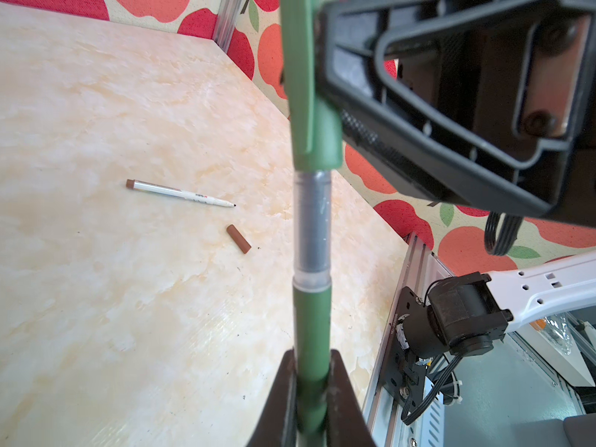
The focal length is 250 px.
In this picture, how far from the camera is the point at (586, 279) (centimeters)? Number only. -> 27.5
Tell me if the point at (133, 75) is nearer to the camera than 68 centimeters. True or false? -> true
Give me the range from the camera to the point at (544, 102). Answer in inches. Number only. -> 2.6
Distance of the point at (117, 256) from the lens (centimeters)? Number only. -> 26.3
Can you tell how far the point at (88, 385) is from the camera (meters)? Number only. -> 0.203
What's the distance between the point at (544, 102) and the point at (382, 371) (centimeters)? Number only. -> 35.9
